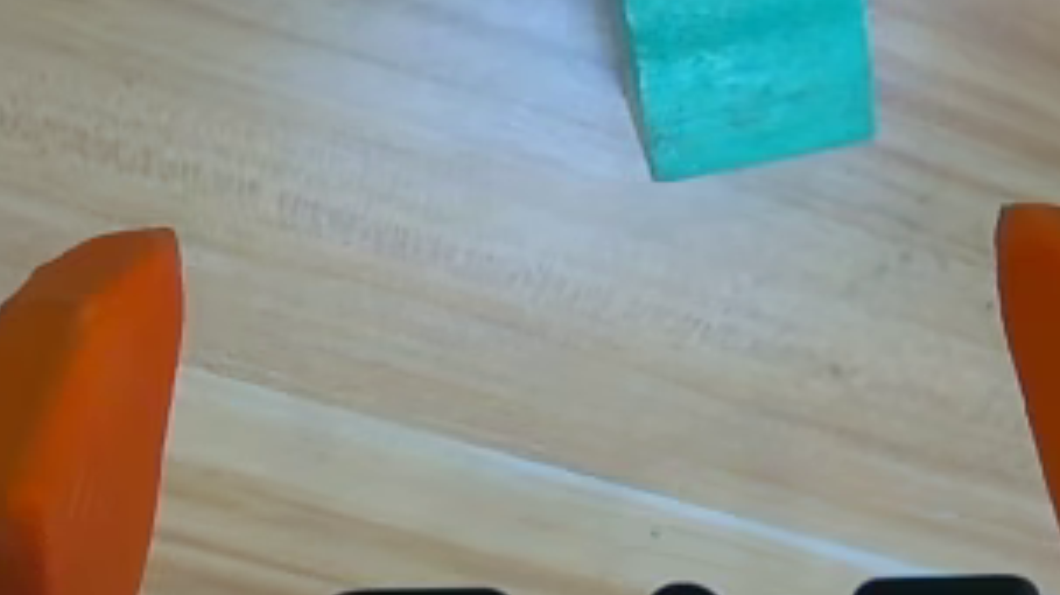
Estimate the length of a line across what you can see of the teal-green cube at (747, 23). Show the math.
True size ≈ 4.0 cm
Edge pixels: (626, 49), (862, 0)
Apparent size = √((862 - 626)² + (49 - 0)²) = 241 px
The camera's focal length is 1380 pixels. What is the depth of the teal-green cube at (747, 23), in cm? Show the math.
Depth = focal length · true size / apparent size = 1380 · 4.0 / 241 = 22.9 cm
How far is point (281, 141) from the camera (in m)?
0.279
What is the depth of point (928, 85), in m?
0.281
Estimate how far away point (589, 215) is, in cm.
28.9
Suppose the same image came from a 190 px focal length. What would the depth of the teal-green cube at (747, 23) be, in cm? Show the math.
Depth = focal length · true size / apparent size = 190 · 4.0 / 241 = 3.2 cm
